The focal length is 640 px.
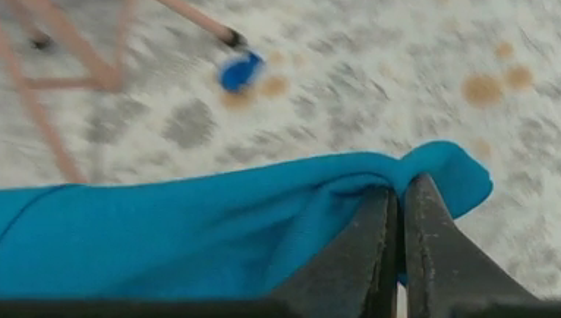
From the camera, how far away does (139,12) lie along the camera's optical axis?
81.5cm

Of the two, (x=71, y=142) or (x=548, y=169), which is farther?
(x=71, y=142)

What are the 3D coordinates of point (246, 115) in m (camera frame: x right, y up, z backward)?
(-0.033, 0.048, -0.695)

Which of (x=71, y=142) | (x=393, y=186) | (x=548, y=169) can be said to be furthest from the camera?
(x=71, y=142)

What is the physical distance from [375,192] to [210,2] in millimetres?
698

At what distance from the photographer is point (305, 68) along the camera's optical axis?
0.70 m

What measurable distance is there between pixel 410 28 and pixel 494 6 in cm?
9.6

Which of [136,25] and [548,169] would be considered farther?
[136,25]

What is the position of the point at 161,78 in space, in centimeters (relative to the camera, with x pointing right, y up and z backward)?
(-13.1, 9.3, -75.4)

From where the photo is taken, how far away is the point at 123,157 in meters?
0.72

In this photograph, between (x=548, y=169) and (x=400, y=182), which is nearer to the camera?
(x=400, y=182)

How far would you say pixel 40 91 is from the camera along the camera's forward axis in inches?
31.40

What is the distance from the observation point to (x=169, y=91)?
741 mm

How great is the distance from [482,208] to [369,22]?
0.26 meters

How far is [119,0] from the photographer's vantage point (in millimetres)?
834

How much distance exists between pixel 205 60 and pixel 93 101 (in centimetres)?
13.4

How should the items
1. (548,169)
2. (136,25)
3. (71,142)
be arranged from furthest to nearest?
1. (136,25)
2. (71,142)
3. (548,169)

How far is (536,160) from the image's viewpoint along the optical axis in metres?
0.57

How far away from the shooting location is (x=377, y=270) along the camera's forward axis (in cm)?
9.1

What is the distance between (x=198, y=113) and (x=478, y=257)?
2.086 feet

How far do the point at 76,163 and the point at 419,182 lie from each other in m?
0.64

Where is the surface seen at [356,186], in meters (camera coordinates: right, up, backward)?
(0.017, -0.006, -0.142)

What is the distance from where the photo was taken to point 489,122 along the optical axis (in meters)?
0.60
